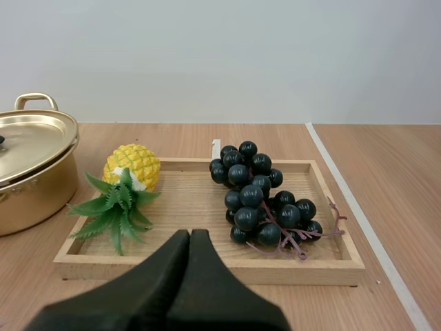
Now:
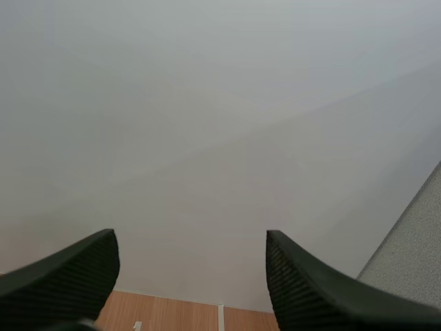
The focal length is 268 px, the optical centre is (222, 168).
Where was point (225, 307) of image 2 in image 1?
[314, 124]
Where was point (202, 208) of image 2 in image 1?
out of view
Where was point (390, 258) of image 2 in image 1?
out of view
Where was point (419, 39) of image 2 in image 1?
out of view
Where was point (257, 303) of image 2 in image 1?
[353, 114]
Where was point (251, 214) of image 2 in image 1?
out of view
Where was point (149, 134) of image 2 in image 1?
out of view
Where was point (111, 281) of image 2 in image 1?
on the gripper
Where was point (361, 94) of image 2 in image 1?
out of view
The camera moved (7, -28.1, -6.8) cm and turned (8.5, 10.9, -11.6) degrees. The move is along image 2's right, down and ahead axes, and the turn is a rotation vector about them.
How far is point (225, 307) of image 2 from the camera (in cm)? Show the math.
Match in image 1: (314, 124)
Lens distortion: small
Without the rotation = (314, 124) rotated by (-8.5, -10.9, 11.6) degrees = (262, 178)
Parallax in y = 178 - 307 = -129 px
Pixels from centre = 178 - 168 = 10 px
Depth = (focal length * move down - pixels from centre * move ahead) / parallax = (268 * (-28.1) - 10 * (-6.8)) / (-129) = (-7530.8 - (-68)) / (-129) = -7462.8 / (-129) = 57.9 cm
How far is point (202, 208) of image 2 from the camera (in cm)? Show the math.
Match in image 1: out of view, so can't triangulate
Depth by eye ≈ 45.9 cm
